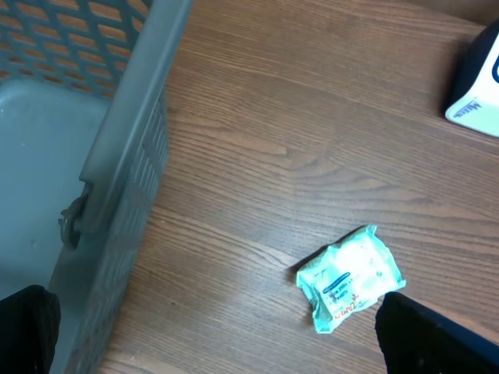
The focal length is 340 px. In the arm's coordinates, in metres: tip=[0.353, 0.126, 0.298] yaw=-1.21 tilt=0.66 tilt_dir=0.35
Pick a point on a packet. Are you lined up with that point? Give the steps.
Packet: pixel (350, 274)
Where the gripper would land, going straight down: (210, 269)
Gap right in the image ≈ 0.153 m
Gap up in the image ≈ -0.004 m
Image right, in the arm's axes = (cos(yaw), sin(yaw)) = (cos(-1.21), sin(-1.21)) = (0.353, -0.936)
Image up, in the arm's axes = (-sin(yaw), cos(yaw)) = (0.936, 0.353)
Move = gap right × image right + gap up × image up = 0.153 × (0.353, -0.936) + (-0.004) × (0.936, 0.353) = (0.050, -0.145) m
Goal = tip + move = (0.353, 0.126) + (0.050, -0.145) = (0.403, -0.019) m
Length of the move = √(0.050² + (-0.145)²) = 0.153 m
Lined up (within 0.02 m)? 0.153 ≥ 0.02, so no
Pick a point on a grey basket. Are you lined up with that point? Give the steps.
Grey basket: pixel (10, 72)
Where the gripper would land, going straight down: (210, 269)
Gap right in the image ≈ -0.233 m
Gap up in the image ≈ 0.221 m
Image right, in the arm's axes = (cos(yaw), sin(yaw)) = (cos(-1.21), sin(-1.21)) = (0.353, -0.936)
Image up, in the arm's axes = (-sin(yaw), cos(yaw)) = (0.936, 0.353)
Move = gap right × image right + gap up × image up = -0.233 × (0.353, -0.936) + 0.221 × (0.936, 0.353) = (0.125, 0.296) m
Goal = tip + move = (0.353, 0.126) + (0.125, 0.296) = (0.478, 0.422) m
Length of the move = √(0.125² + 0.296²) = 0.321 m
Lined up (within 0.02 m)? 0.321 ≥ 0.02, so no
